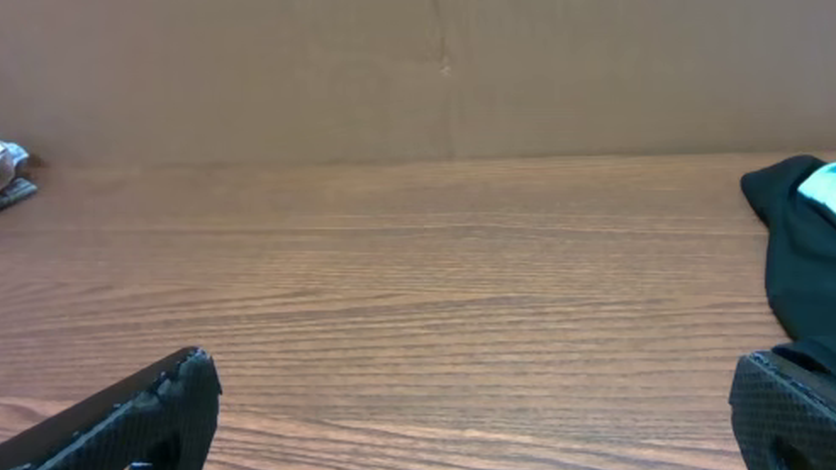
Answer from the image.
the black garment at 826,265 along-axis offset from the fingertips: 25.5 cm
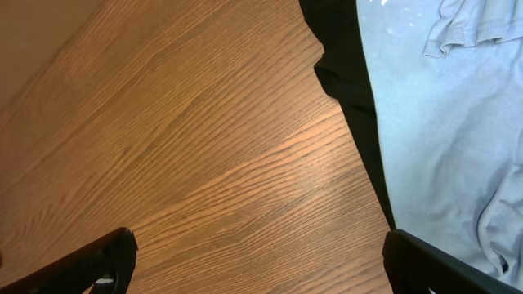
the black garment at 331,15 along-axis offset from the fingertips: 26.7 cm
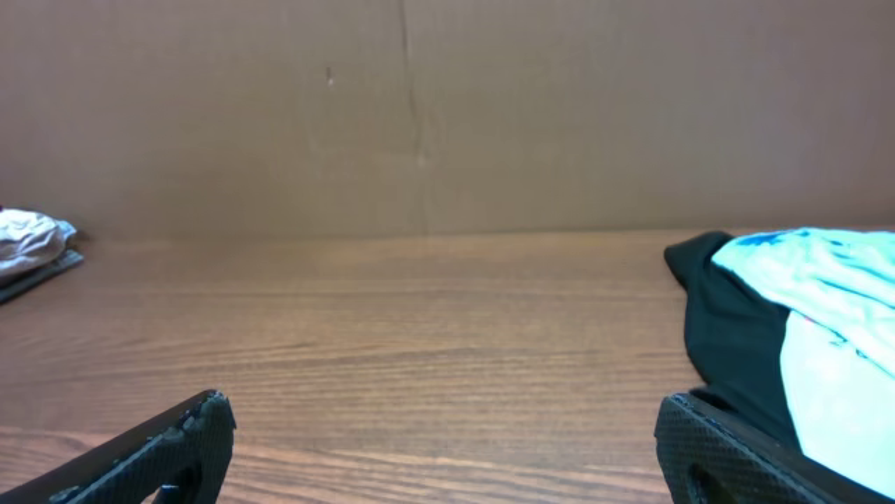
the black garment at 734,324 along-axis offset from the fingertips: 25.2 cm
